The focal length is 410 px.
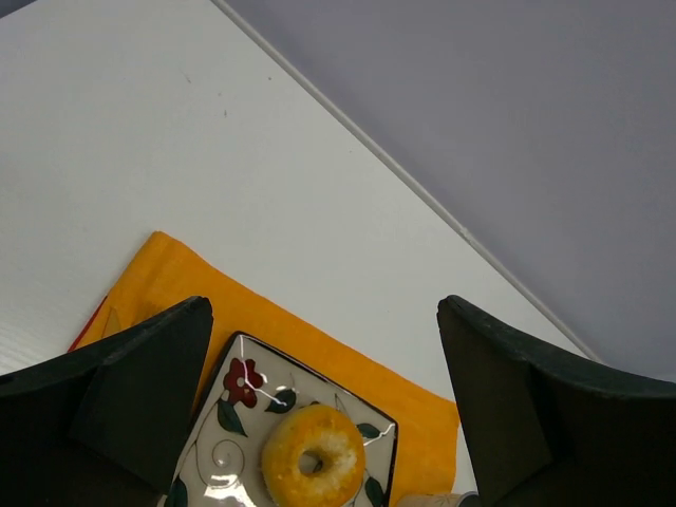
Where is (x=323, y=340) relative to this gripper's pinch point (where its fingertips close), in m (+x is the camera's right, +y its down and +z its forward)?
(-0.012, 0.068, 0.281)

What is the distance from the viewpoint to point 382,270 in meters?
0.532

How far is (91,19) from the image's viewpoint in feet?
1.284

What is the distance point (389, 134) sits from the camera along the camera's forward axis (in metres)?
0.616

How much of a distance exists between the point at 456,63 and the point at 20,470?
56.0 cm

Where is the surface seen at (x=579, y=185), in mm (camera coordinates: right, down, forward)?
(343, -106, 589)

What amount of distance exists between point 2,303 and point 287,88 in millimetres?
396

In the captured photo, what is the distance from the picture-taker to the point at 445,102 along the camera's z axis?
0.553m

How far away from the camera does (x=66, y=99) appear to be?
350 millimetres

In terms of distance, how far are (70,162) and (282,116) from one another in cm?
25.1

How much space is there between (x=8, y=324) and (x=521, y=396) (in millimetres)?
323

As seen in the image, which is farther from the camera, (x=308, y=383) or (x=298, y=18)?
(x=298, y=18)

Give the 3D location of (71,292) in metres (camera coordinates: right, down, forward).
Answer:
(-0.201, 0.024, 0.305)

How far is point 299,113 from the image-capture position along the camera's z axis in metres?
0.534

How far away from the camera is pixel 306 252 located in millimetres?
461

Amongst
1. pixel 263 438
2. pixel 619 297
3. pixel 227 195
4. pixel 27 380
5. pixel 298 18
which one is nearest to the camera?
pixel 27 380

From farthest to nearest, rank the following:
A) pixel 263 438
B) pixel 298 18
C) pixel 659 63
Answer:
pixel 298 18, pixel 659 63, pixel 263 438

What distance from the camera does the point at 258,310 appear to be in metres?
0.394

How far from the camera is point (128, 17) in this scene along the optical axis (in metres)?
0.419

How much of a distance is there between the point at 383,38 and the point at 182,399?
514mm

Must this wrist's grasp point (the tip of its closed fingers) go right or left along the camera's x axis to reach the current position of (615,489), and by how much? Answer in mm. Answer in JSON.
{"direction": "right", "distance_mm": 48}

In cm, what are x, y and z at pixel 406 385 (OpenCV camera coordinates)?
(7.6, 14.7, 48.2)

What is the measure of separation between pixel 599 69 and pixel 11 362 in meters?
0.621

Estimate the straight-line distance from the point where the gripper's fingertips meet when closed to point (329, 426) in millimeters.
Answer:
238

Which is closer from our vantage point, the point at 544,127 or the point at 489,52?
the point at 489,52

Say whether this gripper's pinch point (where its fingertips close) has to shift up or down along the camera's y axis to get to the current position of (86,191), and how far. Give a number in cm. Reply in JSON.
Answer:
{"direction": "up", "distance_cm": 7.2}

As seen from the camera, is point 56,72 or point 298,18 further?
point 298,18
